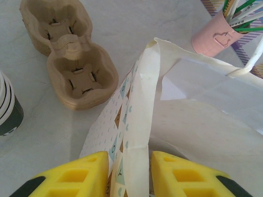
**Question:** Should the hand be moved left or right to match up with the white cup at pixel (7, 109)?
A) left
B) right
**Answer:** A

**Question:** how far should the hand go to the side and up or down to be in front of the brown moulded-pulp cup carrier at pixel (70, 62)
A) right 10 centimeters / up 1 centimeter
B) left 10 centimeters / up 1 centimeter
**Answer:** B

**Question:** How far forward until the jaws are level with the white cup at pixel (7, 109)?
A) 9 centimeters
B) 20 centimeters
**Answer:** A

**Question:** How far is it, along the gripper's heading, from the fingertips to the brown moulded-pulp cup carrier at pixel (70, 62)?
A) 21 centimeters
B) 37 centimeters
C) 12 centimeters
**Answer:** A

